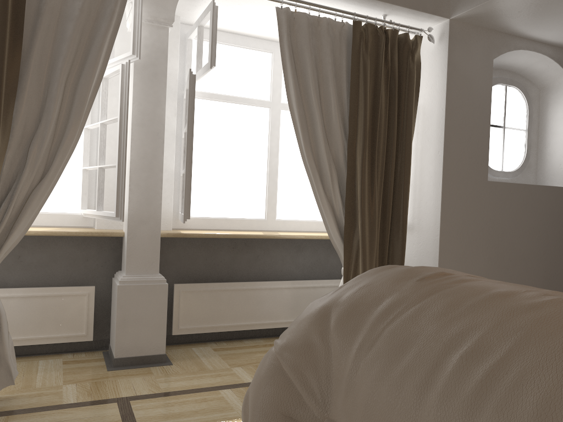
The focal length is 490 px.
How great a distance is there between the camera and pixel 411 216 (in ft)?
11.6

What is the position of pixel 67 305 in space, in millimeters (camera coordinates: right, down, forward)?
(-1343, 591, 3057)

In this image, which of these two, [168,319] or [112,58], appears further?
[168,319]

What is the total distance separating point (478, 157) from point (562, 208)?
95cm

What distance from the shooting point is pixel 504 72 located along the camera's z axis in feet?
12.5

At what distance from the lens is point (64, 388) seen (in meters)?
2.55

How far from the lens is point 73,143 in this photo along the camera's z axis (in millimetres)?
2514

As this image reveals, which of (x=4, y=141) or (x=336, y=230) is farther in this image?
(x=336, y=230)

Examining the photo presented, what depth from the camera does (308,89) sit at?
3034 millimetres

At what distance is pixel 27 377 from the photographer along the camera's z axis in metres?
2.69

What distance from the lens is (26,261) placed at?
305cm

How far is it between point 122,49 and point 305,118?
52.4 inches

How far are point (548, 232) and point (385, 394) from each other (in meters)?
3.58

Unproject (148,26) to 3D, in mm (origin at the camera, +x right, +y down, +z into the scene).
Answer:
(-812, -1126, 2968)

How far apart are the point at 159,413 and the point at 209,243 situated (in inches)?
56.3

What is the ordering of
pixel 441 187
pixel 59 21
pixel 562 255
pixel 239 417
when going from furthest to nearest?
pixel 562 255 > pixel 441 187 > pixel 59 21 > pixel 239 417

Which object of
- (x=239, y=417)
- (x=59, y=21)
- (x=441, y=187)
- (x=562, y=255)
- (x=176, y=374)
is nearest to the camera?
(x=239, y=417)

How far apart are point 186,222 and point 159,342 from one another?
93 centimetres

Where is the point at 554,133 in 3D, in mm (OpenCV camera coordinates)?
(2157, -615, 3852)

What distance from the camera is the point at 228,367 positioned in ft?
9.80

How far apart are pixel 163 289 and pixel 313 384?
2.34m

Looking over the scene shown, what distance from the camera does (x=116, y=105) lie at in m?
3.25

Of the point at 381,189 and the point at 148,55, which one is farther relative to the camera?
the point at 381,189
